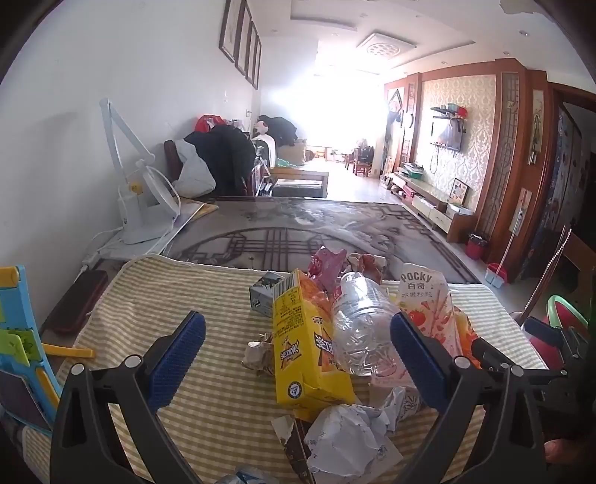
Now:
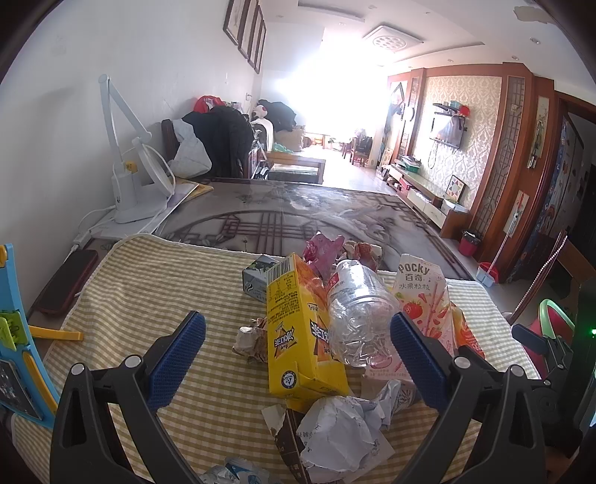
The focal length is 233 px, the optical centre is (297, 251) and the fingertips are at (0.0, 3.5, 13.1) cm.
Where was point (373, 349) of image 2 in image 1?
[377, 358]
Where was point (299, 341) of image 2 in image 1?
[304, 354]
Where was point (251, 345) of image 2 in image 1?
[259, 359]
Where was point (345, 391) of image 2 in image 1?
[351, 400]
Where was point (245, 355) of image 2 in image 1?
[254, 369]
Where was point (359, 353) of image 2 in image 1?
[363, 363]
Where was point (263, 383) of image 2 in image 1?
[272, 395]
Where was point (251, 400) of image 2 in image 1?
[261, 411]
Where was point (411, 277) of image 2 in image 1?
[413, 285]
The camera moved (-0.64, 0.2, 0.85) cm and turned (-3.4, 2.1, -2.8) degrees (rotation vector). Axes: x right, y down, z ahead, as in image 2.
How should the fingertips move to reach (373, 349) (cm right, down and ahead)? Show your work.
Match in image 1: (377, 358)
Lens distortion: too large to triangulate
Depth ≈ 17.1 cm
Right of the camera ≈ 6.2 cm
Down from the camera ≈ 8.0 cm
Offset = (right, down, depth) - fingertips = (6.2, 8.0, 17.1) - (0.0, 3.5, 13.1) = (6.2, 4.5, 4.0) cm
Would the fingertips close on that exact spot? no
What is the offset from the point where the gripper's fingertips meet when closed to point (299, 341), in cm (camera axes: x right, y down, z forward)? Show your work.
Match in image 1: (304, 354)
Lens distortion: small
With the camera's turn undone = (304, 354) rotated by (3.4, -2.1, 2.8) degrees = (291, 338)
Shift in x = 291 - 299 = -8 px, too small to triangulate
Depth ≈ 16.2 cm
Right of the camera ≈ 0.1 cm
Down from the camera ≈ 6.7 cm
Offset = (right, down, depth) - fingertips = (0.1, 6.7, 16.2) - (0.0, 3.5, 13.1) = (0.1, 3.2, 3.1) cm
Would the fingertips close on that exact spot? no
